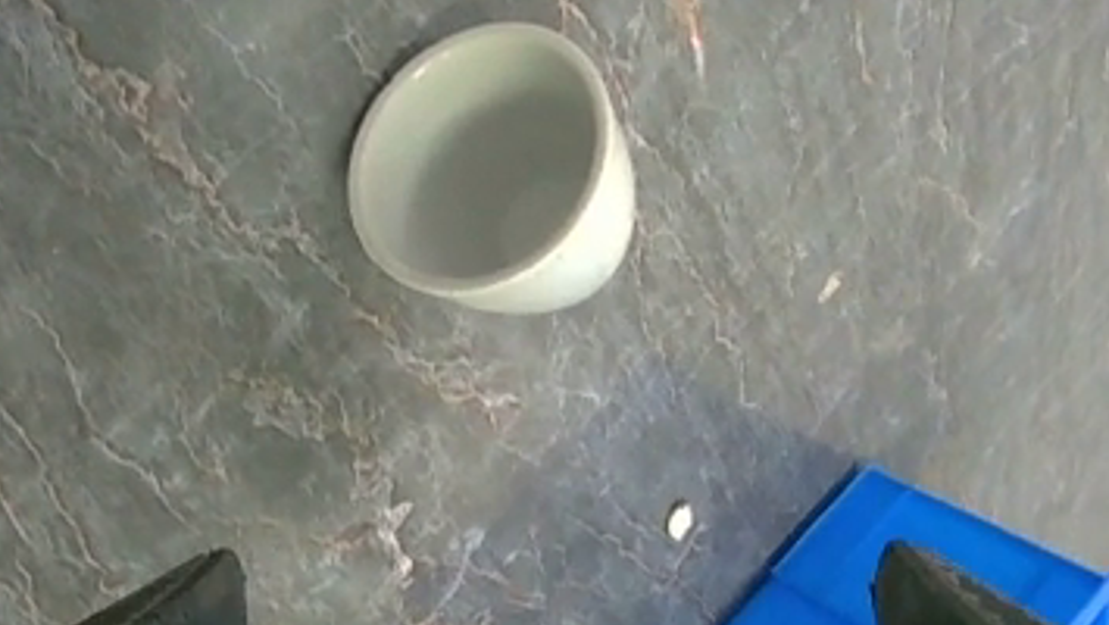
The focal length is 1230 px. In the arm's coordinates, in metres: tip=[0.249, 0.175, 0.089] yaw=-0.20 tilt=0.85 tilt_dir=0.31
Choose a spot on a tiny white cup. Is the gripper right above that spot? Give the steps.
Tiny white cup: pixel (492, 167)
Spot straight below the gripper: (207, 360)
Offset right in the picture: about 0.047 m
Offset up in the picture: about 0.026 m
Picture right, in the arm's axes = (cos(yaw), sin(yaw)) = (cos(-0.20), sin(-0.20)) = (0.980, -0.199)
Picture up, in the arm's axes = (-sin(yaw), cos(yaw)) = (0.199, 0.980)
Move = offset right * picture right + offset up * picture up = 0.047 * (0.980, -0.199) + 0.026 * (0.199, 0.980) = (0.051, 0.016) m
Goal = tip + move = (0.249, 0.175) + (0.051, 0.016) = (0.300, 0.191) m
Length of the move = sqrt(0.051^2 + 0.016^2) = 0.053 m
Lined up (within 0.02 m)? 0.053 >= 0.02, so no
